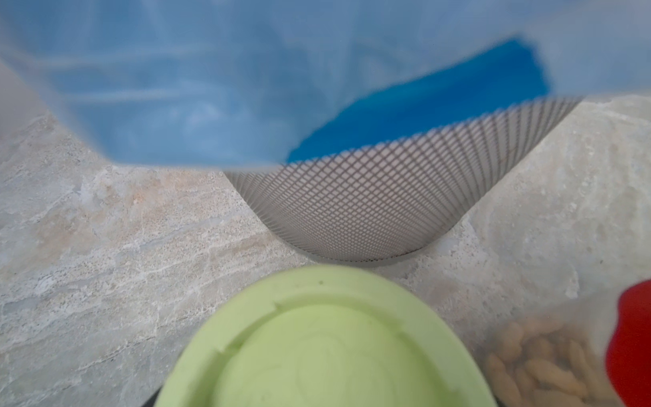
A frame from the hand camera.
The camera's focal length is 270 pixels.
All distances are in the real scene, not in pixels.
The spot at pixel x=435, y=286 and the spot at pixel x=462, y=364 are 15cm apart.
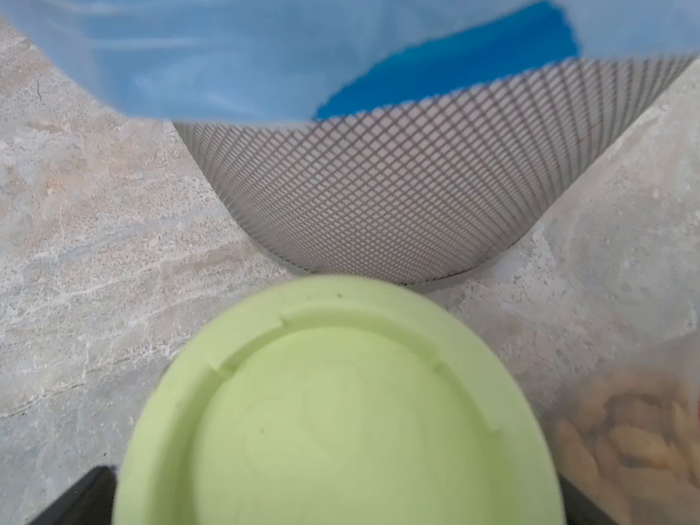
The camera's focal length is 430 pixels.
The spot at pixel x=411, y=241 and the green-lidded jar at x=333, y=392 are 9cm apart.
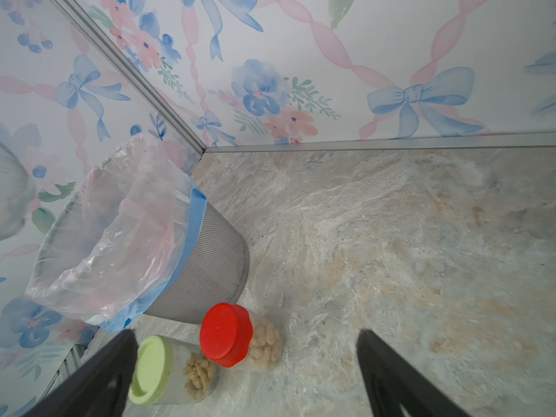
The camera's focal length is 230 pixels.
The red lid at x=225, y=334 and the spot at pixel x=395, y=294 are 24cm apart.
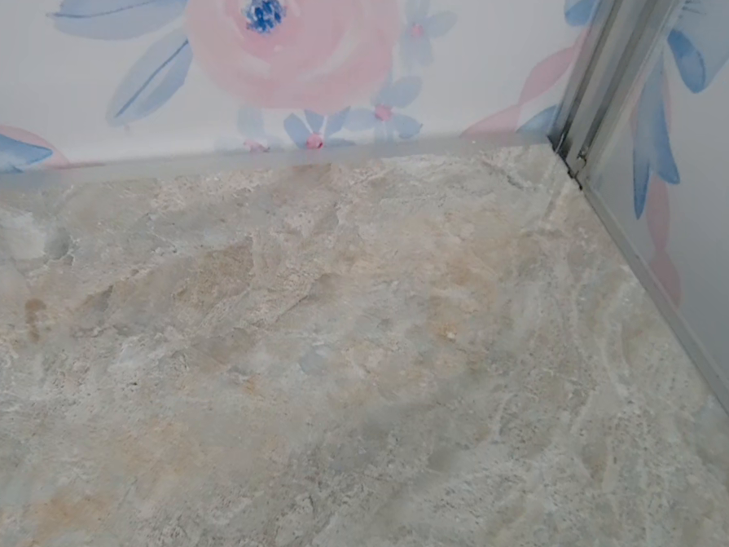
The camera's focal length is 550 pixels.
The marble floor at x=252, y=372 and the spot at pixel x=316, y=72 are 23cm apart.
